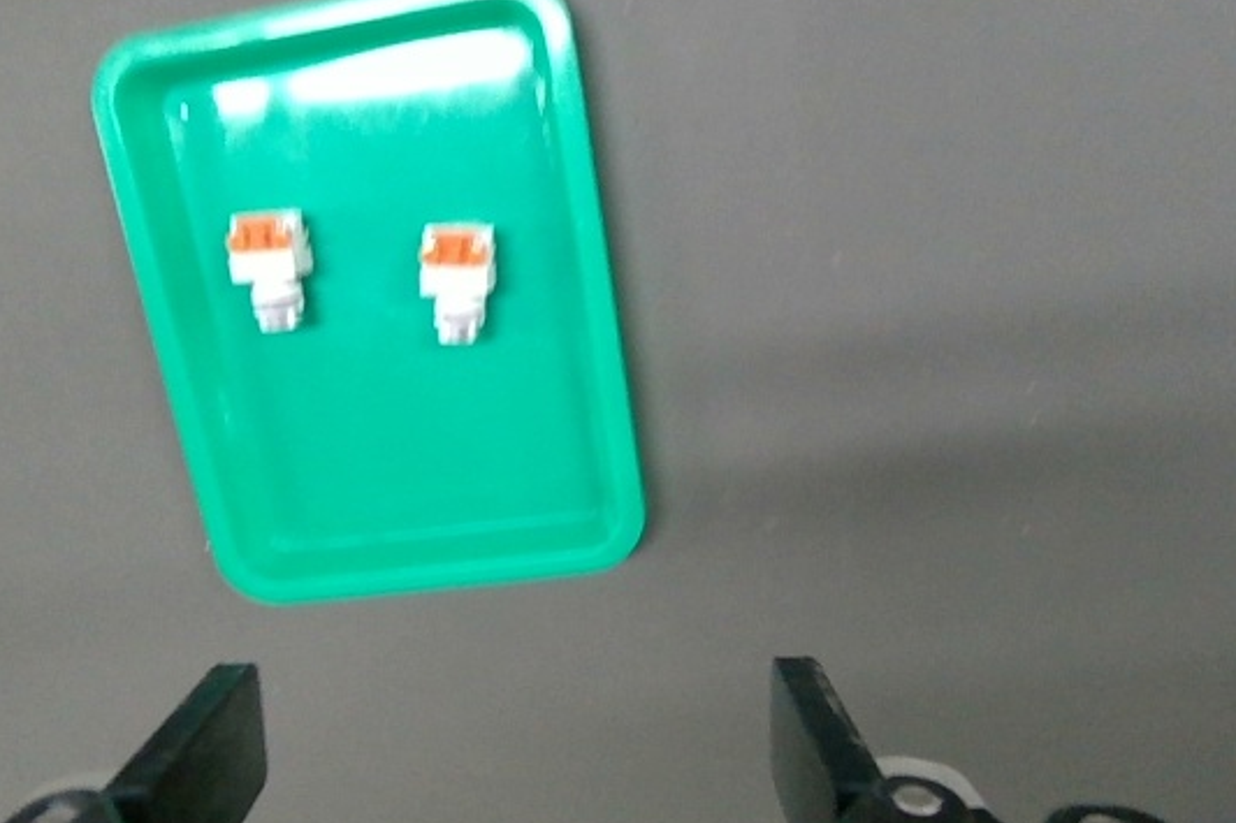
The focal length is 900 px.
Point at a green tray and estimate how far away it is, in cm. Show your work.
Pixel: (367, 455)
Endpoints: (320, 0), (427, 588)
Size in pixels = √((427 − 320)² + (588 − 0)²) = 598 px
Real size ≈ 33.3 cm
Depth = focal length × real size / size in pixels = 900 × 33.3 / 598 = 50.1 cm
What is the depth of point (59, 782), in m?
0.639
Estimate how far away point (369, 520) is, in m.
0.562
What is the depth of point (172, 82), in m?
0.499
